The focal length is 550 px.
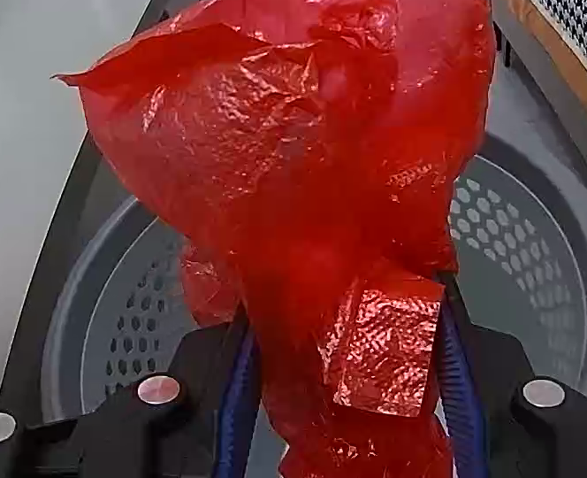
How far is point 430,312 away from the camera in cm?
9.2

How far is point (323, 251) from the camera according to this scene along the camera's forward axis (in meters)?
0.092

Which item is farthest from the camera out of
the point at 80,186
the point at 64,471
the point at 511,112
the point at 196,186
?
the point at 511,112

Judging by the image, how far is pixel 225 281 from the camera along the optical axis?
10.2cm

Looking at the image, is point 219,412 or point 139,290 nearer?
point 219,412

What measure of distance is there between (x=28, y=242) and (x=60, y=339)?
53mm

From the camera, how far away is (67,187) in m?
0.279

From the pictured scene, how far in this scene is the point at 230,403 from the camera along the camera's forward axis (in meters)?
0.079

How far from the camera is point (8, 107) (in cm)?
36.0

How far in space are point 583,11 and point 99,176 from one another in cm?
77.6

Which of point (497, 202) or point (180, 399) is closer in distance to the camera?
point (180, 399)

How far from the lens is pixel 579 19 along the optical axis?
0.730m

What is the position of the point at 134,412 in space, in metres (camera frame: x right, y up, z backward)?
(-0.023, -0.025, -0.074)

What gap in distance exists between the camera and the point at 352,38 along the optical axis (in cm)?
8.9

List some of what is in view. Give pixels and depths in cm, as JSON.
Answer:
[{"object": "crumpled red plastic bag", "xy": [310, 127], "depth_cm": 8.5}, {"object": "basket", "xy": [532, 250], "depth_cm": 24.9}]

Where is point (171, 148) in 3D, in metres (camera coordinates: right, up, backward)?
(-0.021, 0.015, -0.090)

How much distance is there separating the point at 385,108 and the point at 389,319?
0.119ft
